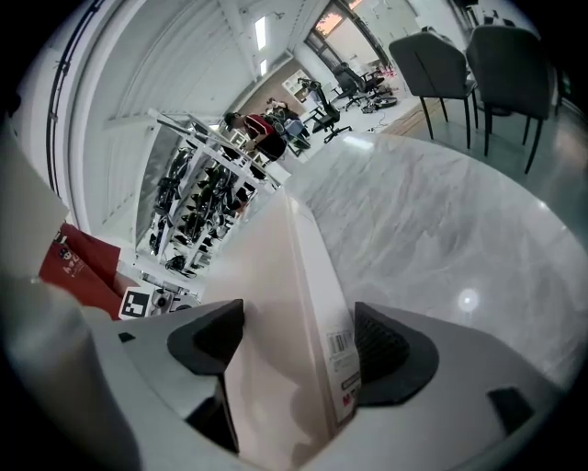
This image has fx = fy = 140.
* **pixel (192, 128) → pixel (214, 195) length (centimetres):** 88.1
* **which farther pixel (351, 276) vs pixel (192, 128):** pixel (192, 128)
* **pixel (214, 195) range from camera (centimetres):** 126.4
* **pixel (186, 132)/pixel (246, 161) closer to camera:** pixel (186, 132)
